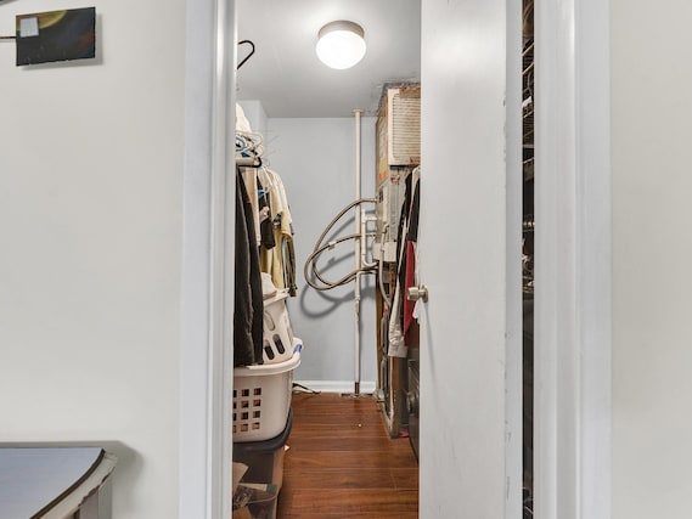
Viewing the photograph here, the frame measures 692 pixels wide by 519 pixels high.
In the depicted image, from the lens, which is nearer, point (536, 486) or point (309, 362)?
point (536, 486)

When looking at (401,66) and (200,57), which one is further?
(401,66)

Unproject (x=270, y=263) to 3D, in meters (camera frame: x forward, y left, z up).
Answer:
(2.09, 0.40, -0.02)

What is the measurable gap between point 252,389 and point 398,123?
72.9 inches

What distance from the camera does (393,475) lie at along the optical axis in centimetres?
195

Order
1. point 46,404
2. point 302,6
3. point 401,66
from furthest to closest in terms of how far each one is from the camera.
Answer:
point 401,66, point 302,6, point 46,404

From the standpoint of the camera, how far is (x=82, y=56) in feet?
2.50

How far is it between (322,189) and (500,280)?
264 centimetres

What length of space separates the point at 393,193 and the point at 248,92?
1.30 metres

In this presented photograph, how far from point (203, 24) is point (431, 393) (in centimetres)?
110

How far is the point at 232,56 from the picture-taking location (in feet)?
2.75

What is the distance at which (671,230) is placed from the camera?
603mm

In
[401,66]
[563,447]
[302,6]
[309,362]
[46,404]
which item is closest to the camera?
[563,447]

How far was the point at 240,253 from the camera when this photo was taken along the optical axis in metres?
1.21

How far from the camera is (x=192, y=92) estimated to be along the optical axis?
75 centimetres

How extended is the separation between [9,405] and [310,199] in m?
2.62

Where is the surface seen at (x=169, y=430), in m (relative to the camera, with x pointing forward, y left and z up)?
(0.76, 0.35, -0.34)

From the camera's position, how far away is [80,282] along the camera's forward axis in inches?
30.3

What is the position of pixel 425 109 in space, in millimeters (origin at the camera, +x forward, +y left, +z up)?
(1303, -261, 495)

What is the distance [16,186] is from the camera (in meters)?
0.76

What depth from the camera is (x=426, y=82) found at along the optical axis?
129 cm

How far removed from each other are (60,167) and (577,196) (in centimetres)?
95

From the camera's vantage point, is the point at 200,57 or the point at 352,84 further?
the point at 352,84
